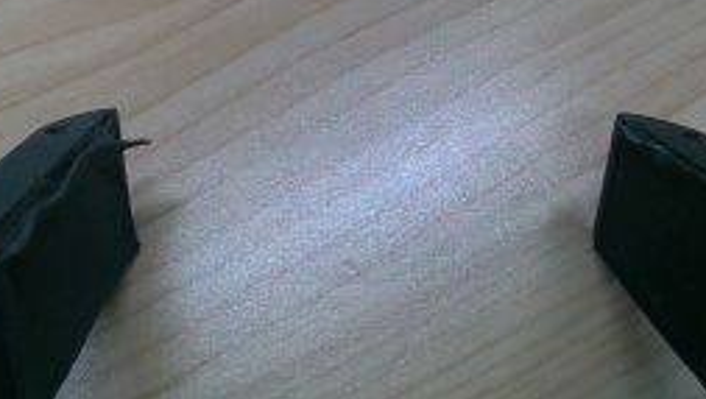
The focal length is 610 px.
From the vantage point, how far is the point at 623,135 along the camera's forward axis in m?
0.085

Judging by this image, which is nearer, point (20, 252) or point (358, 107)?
point (20, 252)

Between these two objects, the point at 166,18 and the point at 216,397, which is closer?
the point at 216,397

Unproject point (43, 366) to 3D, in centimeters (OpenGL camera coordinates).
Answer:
(-3.5, -1.9, -6.8)

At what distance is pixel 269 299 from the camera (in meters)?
0.101

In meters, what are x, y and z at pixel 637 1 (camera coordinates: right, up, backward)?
(0.060, 0.042, -0.127)

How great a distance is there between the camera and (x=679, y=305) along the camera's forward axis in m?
0.079

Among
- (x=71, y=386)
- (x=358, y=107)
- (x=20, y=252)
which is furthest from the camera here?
(x=358, y=107)

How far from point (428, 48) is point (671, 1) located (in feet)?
0.177

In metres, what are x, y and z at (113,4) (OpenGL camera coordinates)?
(-0.049, 0.040, -0.119)

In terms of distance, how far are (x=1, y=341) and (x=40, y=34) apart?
75mm

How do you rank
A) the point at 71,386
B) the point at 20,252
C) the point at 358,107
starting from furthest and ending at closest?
the point at 358,107
the point at 71,386
the point at 20,252

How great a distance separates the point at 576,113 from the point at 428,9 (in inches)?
1.41

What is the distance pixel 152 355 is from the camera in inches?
3.80

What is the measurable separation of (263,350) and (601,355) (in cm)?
5.4

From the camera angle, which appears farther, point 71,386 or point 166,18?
point 166,18

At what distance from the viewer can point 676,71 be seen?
0.121 meters

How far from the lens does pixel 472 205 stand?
10.9 cm

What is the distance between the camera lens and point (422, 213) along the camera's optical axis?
108mm

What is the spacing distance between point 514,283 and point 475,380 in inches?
0.69

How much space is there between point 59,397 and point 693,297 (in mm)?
90

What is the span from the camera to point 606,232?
0.333ft

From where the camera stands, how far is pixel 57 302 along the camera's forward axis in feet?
0.232
